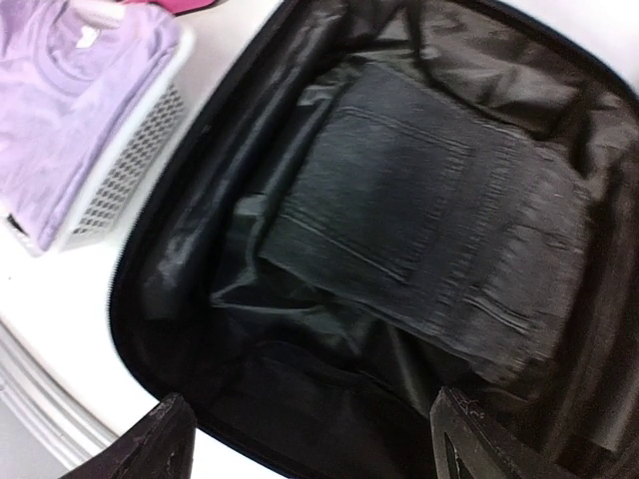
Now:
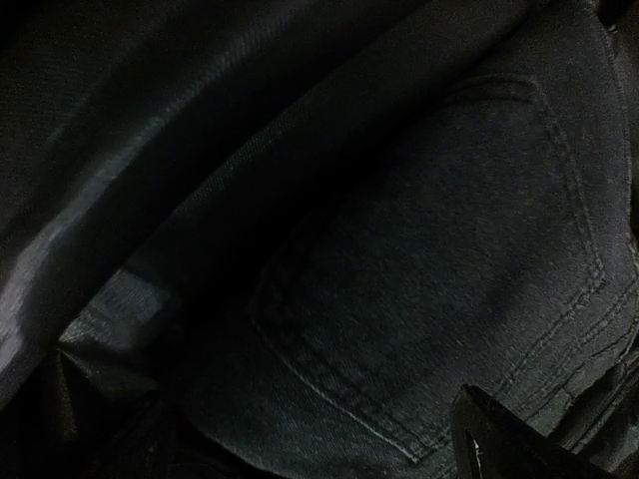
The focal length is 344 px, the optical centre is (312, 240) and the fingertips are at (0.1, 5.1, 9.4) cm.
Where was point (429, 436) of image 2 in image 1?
[399, 259]
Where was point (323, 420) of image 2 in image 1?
[321, 245]
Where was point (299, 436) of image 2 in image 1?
[314, 257]
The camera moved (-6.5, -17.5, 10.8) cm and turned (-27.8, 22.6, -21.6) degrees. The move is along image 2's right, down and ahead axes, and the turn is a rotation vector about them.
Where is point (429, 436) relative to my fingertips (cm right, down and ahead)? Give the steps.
In image 1: (399, 259)
Lens distortion: too large to triangulate
Estimated depth ≈ 11.8 cm
Right of the camera ≈ 4.7 cm
Down from the camera ≈ 7.9 cm
Offset = (right, down, depth) - fingertips = (4.7, 7.9, 11.8) - (0.1, 5.1, 9.4) = (4.6, 2.8, 2.4) cm
Would the fingertips close on that exact spot? no
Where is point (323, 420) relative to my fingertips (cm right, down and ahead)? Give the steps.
In image 1: (321, 245)
Lens distortion: large, but it mostly cancels out here
Without the rotation = (321, 245) rotated by (27.8, -22.6, 21.6) degrees = (206, 35)
Parallax in y = 35 - 420 = -385 px
Pixels from centre = 35 - 240 = -205 px
Depth = (focal length * move down - pixels from centre * move ahead) / parallax = (344 * (-17.5) - (-205) * 10.8) / (-385) = (-6020 - (-2214)) / (-385) = -3806 / (-385) = 9.9 cm
Right of the camera ≈ 0.4 cm
Down from the camera ≈ 5.7 cm
Offset = (right, down, depth) - fingertips = (0.4, 5.7, 9.9) - (0.1, 5.1, 9.4) = (0.3, 0.6, 0.5) cm
Would the fingertips close on that exact spot? yes
